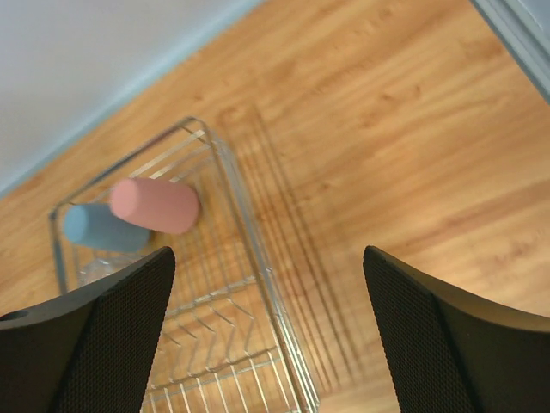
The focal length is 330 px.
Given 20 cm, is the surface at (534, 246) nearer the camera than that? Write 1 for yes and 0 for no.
0
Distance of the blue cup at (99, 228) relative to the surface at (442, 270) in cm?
About 44.3 cm.
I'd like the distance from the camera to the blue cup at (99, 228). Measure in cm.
About 45.6 cm.
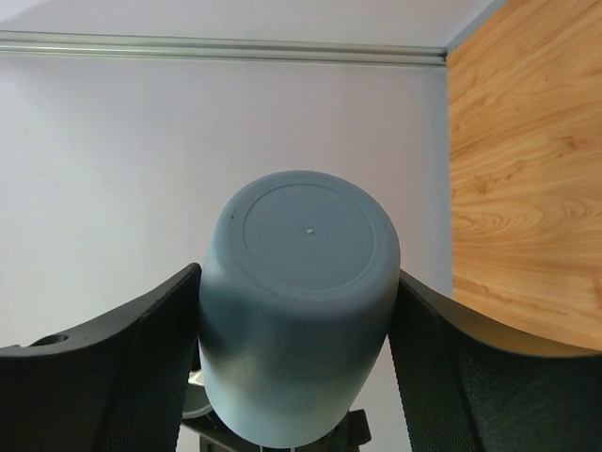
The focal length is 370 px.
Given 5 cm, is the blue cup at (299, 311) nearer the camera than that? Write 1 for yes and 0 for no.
0
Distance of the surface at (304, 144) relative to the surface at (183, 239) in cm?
About 31.3 cm.
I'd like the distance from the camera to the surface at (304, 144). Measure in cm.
About 75.9 cm.
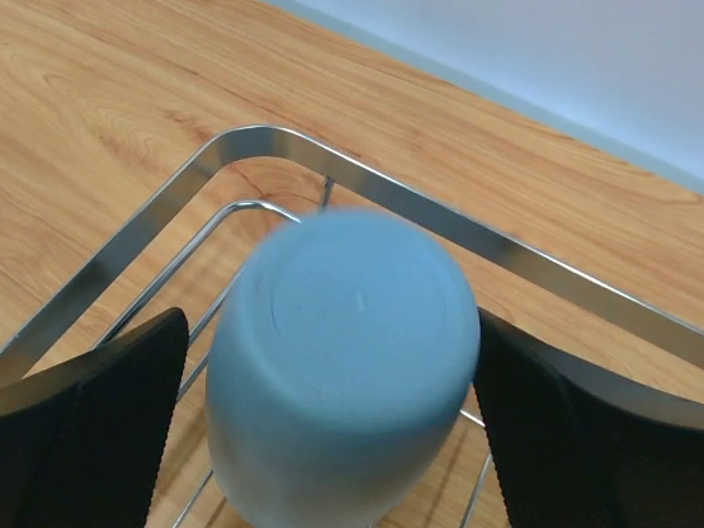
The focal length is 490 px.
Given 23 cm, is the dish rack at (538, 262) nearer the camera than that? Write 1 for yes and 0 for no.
1
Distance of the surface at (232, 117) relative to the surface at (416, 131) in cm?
About 11.6 cm.
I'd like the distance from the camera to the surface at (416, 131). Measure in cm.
About 31.4 cm.
